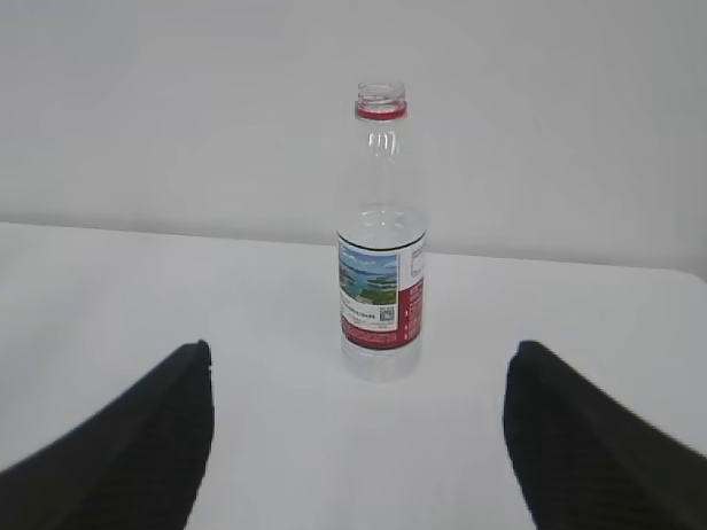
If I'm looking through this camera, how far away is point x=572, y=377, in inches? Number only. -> 3.9
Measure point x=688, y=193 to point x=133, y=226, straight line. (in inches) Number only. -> 23.3
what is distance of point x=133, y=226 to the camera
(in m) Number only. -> 0.669
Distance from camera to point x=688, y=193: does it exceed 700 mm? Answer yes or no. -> no
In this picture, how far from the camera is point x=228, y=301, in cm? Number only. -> 52.9
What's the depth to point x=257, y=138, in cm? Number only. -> 57.2
